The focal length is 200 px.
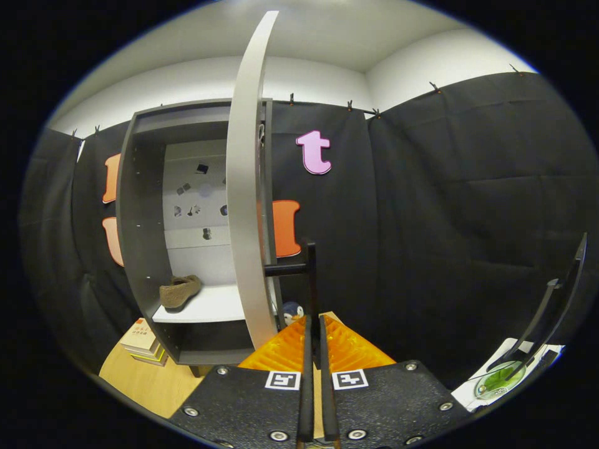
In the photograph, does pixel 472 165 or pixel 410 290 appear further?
pixel 410 290

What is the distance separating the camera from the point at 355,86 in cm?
127.0

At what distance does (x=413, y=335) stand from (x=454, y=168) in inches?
44.73

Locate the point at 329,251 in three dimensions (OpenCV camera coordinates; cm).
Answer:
(17.3, 17.8, 115.3)

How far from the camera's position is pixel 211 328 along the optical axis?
607mm

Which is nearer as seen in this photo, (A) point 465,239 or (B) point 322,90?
(A) point 465,239

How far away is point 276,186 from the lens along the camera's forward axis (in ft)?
3.492

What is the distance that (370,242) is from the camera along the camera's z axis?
3.987ft

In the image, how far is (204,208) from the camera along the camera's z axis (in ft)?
2.216

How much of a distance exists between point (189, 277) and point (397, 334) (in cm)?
132.3

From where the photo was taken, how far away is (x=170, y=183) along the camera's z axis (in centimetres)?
62.4

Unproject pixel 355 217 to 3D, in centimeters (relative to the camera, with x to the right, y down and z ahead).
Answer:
(33.7, -4.7, 119.0)

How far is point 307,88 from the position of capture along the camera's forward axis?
45.52 inches

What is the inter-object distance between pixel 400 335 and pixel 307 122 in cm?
169.5

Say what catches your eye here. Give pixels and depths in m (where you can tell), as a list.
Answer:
- dark shoe cabinet (139, 237): 0.463 m
- brown shoe (180, 291)
- black stand (550, 312)
- black door handle (311, 268)
- small penguin toy (292, 310)
- white shelf (206, 307)

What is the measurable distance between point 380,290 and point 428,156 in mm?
1013

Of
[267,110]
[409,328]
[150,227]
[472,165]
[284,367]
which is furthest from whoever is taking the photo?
[409,328]

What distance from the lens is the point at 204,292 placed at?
1.982ft
